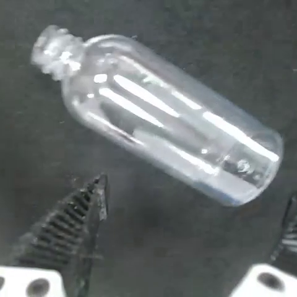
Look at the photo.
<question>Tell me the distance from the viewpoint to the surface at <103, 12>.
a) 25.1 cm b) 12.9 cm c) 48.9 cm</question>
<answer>b) 12.9 cm</answer>
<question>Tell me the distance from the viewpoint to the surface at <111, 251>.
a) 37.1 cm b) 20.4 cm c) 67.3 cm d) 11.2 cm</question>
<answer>b) 20.4 cm</answer>
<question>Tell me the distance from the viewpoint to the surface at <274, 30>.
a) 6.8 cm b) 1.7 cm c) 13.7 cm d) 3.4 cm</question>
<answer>c) 13.7 cm</answer>
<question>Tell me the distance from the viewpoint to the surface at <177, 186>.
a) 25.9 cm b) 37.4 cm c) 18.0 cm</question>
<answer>c) 18.0 cm</answer>
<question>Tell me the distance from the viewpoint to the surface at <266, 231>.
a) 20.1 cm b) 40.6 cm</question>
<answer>a) 20.1 cm</answer>
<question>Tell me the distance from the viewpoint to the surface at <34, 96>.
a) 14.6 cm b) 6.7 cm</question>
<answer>a) 14.6 cm</answer>
